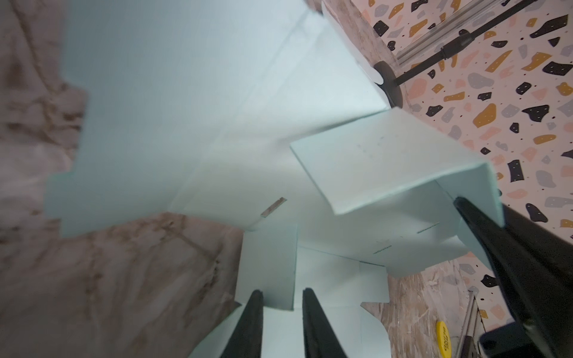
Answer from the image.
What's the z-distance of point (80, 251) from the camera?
Roughly 8.3 cm.
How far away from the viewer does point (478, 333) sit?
Somewhere near 45.2 cm.
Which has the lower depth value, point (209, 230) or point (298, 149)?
Closer: point (298, 149)
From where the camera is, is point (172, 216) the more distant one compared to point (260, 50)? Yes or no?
Yes
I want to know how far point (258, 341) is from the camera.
Around 7.6 cm.
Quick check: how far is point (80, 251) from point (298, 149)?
That's roughly 9.7 cm.
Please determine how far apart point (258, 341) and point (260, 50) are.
Roughly 9.2 cm.
